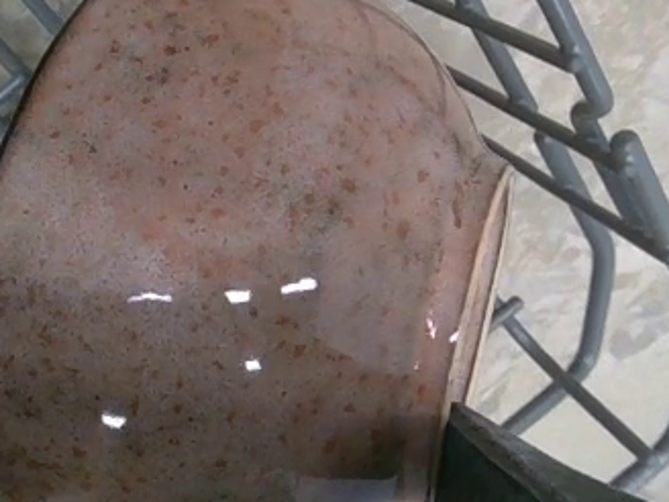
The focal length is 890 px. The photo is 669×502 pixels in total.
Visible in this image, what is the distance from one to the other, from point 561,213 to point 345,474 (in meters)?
0.222

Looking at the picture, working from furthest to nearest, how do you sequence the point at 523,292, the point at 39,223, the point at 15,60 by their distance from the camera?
the point at 523,292
the point at 15,60
the point at 39,223

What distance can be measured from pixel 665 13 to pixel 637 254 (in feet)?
0.312

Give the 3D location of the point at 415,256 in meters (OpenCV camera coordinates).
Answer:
(0.010, 0.001, 0.122)

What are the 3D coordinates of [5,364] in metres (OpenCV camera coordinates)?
(-0.044, 0.015, 0.115)

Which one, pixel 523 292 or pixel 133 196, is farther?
pixel 523 292

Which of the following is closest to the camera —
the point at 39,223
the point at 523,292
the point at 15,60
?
the point at 39,223

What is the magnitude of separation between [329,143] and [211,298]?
0.026m

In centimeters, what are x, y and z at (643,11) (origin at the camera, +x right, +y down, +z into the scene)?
(10.0, -7.9, 30.1)

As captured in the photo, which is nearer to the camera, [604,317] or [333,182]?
[333,182]

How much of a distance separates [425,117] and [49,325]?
5.9cm

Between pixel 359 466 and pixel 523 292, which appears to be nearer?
pixel 359 466

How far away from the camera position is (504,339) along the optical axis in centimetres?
34.6

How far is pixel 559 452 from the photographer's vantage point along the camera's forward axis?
402 mm

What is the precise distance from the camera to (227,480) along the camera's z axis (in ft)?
0.392

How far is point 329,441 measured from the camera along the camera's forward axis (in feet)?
0.401

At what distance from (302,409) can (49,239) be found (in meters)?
0.040

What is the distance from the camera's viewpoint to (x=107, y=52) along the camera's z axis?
12.2 centimetres

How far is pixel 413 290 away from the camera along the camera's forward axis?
123 millimetres

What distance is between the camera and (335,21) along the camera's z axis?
129 mm

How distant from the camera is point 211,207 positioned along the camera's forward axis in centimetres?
11.5

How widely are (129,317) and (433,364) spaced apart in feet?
0.140

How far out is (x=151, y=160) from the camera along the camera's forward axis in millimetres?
116
